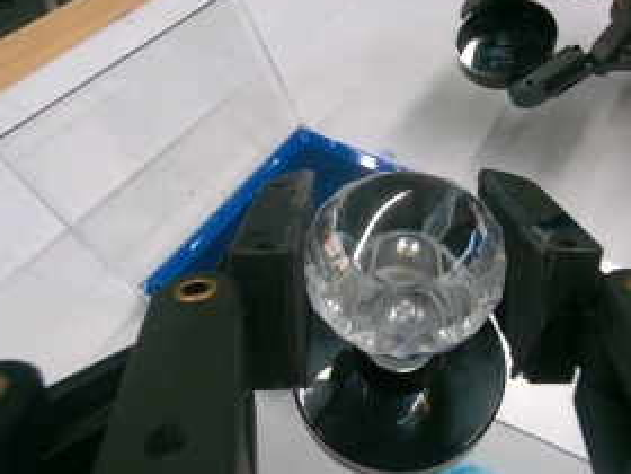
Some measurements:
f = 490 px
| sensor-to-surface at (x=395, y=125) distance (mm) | 322 |
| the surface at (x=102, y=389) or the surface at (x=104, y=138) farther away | surface at (x=104, y=138) |
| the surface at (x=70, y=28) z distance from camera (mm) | 456 |
